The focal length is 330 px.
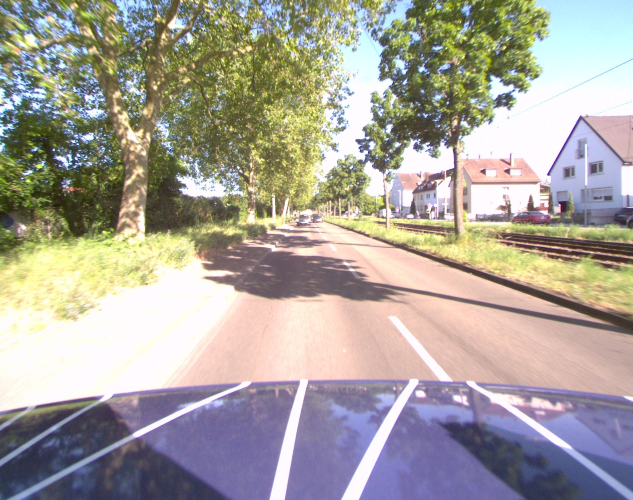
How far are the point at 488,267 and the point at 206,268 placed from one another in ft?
24.6

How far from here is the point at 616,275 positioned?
8.29 m

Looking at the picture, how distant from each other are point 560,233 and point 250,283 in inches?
706

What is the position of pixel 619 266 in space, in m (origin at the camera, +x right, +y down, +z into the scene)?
(8.76, 0.42, 9.87)

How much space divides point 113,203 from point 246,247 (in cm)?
793

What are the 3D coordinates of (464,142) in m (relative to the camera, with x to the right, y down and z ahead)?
(5.31, -3.87, 11.60)

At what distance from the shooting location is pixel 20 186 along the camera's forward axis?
36.4ft

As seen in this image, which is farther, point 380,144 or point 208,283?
point 380,144

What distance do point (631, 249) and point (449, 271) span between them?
10.0 metres

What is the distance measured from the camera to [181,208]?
26.3 m

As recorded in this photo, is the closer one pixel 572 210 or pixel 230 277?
pixel 230 277

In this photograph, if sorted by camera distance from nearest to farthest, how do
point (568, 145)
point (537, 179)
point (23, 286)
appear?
point (23, 286), point (568, 145), point (537, 179)

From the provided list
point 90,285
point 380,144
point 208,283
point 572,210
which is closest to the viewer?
point 90,285

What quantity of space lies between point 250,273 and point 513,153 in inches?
2697

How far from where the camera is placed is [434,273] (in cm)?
936

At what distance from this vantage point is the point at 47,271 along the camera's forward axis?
5.62m

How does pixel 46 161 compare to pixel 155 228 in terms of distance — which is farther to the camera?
pixel 155 228

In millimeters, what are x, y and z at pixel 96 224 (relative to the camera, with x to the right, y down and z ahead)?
(-10853, -1267, 15567)

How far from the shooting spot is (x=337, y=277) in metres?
9.18

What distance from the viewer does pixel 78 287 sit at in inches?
212

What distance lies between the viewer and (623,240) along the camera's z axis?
1449cm

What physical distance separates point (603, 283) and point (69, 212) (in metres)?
19.3

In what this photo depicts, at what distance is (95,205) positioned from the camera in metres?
15.4
